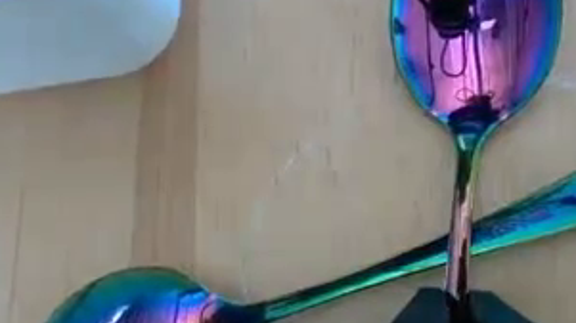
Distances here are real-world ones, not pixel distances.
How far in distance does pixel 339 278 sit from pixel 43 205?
58 mm

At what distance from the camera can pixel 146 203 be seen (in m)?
0.12

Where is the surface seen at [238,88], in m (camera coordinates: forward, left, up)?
(0.121, 0.009, 0.013)

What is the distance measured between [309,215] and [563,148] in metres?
0.05

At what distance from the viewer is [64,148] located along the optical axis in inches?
4.98

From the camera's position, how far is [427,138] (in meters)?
0.11

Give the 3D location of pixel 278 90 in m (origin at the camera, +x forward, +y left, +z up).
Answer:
(0.120, 0.001, 0.013)

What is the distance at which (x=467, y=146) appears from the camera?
0.330 ft

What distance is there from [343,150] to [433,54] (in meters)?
0.02

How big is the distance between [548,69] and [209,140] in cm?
6.2

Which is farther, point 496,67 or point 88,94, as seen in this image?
point 88,94

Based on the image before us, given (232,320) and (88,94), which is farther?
(88,94)

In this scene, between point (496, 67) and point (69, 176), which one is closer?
point (496, 67)

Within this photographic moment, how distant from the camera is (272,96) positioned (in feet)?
0.39

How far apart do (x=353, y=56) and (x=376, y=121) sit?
0.54 inches

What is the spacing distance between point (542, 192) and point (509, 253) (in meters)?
0.01

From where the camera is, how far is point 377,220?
106 mm

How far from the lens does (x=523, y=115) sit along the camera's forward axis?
0.10 m

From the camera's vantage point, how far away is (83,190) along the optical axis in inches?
4.86

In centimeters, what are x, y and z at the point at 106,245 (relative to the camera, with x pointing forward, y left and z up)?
(12.0, 3.2, -1.6)

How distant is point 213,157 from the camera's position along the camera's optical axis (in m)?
0.12
